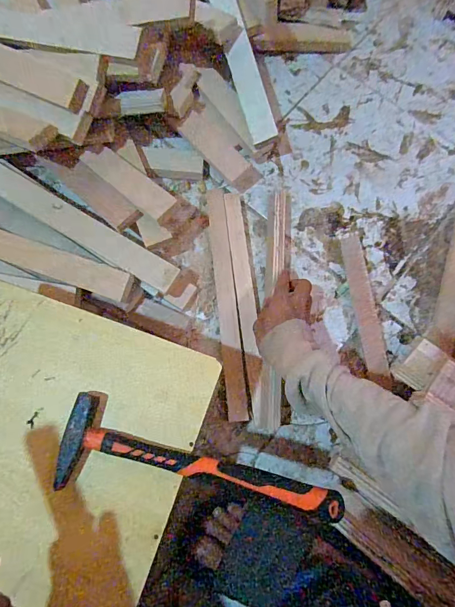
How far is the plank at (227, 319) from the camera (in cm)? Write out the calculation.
Endpoints: (212, 189), (239, 421)
Real span ≈ 34.3 cm
Span in the image = √((239 − 212)² + (421 − 189)²) = 234 px
Focal length ≈ 370 px
Distance = focal length × real span / span in the image = 370 × 34.3 / 234 = 54.2 cm
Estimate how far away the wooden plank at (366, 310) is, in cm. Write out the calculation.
Endpoints: (349, 232), (381, 386)
Real span ≈ 22.7 cm
Span in the image = √((381 − 349)² + (386 − 232)²) = 157 px
Distance = focal length × real span / span in the image = 370 × 22.7 / 157 = 53.5 cm
